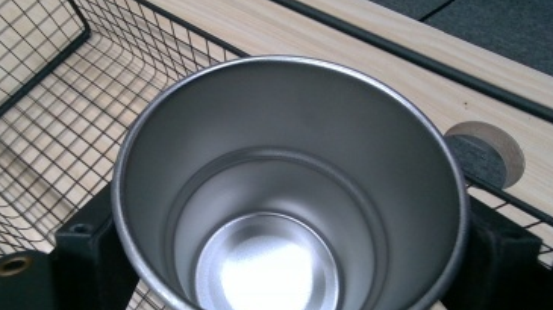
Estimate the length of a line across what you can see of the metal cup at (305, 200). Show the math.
Actual size: about 7.4 cm
Endpoints: (112, 200), (467, 200)
Apparent size = 467 - 112 = 355 px
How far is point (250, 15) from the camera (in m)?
0.28
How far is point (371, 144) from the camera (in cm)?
9.2
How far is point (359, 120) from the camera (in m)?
0.09
